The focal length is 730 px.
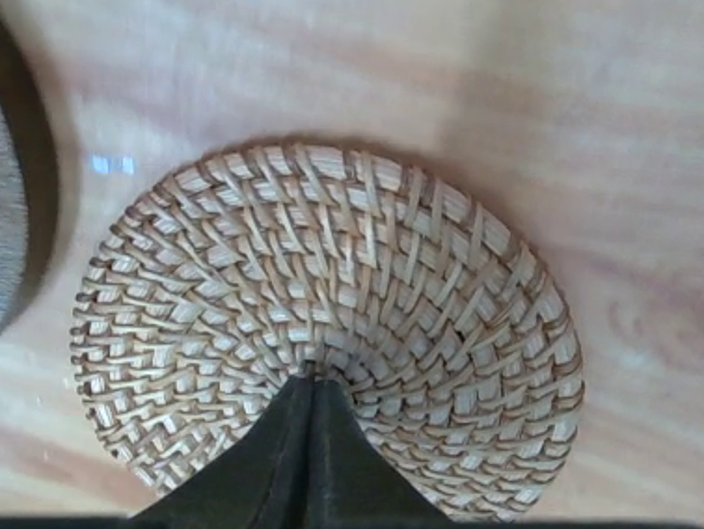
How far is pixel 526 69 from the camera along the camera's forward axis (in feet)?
0.374

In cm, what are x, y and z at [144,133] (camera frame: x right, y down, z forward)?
(-3.7, -2.4, 13.2)

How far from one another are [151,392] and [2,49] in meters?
0.072

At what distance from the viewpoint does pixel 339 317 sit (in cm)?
14.0

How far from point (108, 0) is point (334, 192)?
0.160 ft

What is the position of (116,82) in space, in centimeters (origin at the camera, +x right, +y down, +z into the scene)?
(-4.1, -3.1, 12.6)

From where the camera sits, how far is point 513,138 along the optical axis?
0.392 ft

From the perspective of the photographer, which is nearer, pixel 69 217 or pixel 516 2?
pixel 516 2

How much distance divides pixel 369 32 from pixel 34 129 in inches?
2.52

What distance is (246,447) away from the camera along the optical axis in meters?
0.103

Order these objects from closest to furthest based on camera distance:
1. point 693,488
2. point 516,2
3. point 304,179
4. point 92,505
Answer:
point 516,2 → point 304,179 → point 693,488 → point 92,505

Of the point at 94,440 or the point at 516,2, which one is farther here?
the point at 94,440

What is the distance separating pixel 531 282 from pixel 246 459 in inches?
2.45

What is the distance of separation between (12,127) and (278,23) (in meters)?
0.052

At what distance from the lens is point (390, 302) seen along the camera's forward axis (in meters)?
0.136

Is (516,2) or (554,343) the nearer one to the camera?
(516,2)

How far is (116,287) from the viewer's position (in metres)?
0.145

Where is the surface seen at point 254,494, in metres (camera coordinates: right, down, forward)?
(-0.012, 0.027, 0.085)

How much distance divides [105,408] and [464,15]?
0.109m

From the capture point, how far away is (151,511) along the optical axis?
8.1 centimetres

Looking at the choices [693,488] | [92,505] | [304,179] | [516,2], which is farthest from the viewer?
[92,505]

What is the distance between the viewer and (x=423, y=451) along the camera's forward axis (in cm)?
14.8

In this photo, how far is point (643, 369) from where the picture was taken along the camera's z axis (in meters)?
0.141
